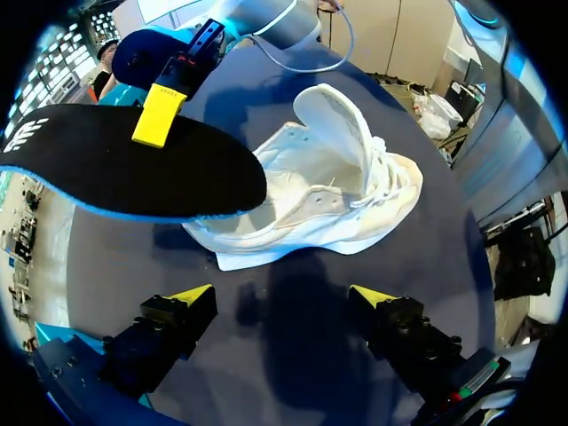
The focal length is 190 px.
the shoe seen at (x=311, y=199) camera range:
0.128 m.
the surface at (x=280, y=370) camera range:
0.165 m.
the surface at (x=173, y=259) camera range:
0.228 m.
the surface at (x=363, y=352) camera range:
0.165 m.
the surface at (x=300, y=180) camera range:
0.210 m.
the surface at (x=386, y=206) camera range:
0.176 m.
